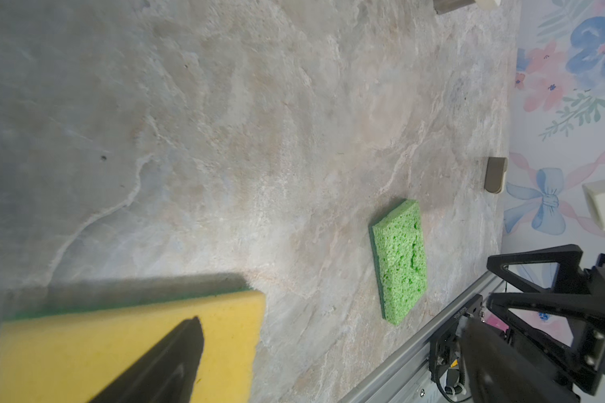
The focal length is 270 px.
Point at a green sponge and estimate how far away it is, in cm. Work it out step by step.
Pixel: (399, 249)
Opposite edges: (394, 209), (406, 314)
Span in pixels = √((406 − 394)² + (314 − 209)²) = 106 px
Physical span ≈ 12.0 cm
Depth = focal length × physical span ÷ span in pixels = 270 × 12.0 ÷ 106 = 30.6 cm
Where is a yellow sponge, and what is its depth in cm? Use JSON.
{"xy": [57, 357], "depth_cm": 11.1}
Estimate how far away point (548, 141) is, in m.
0.618
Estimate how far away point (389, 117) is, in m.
0.290
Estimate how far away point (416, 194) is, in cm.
34.3
